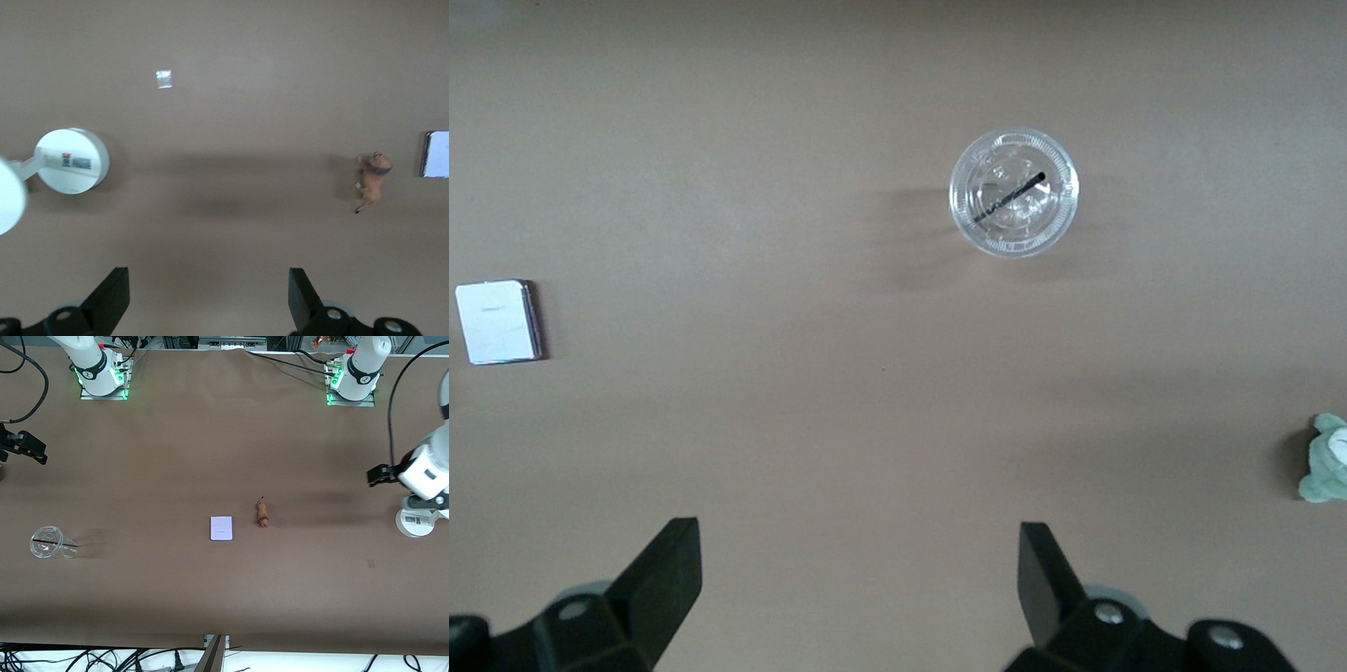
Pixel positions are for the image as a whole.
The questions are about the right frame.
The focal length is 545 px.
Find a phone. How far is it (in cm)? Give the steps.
Pixel: (500, 324)
Edges: (494, 282), (503, 363)
Apparent size = √((503 − 494)² + (363 − 282)²) = 81 px
Actual size ≈ 8.8 cm
Depth = focal length × actual size / apparent size = 545 × 8.8 / 81 = 59.2 cm
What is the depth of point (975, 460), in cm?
58.1
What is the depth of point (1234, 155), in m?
0.534
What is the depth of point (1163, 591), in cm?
59.1
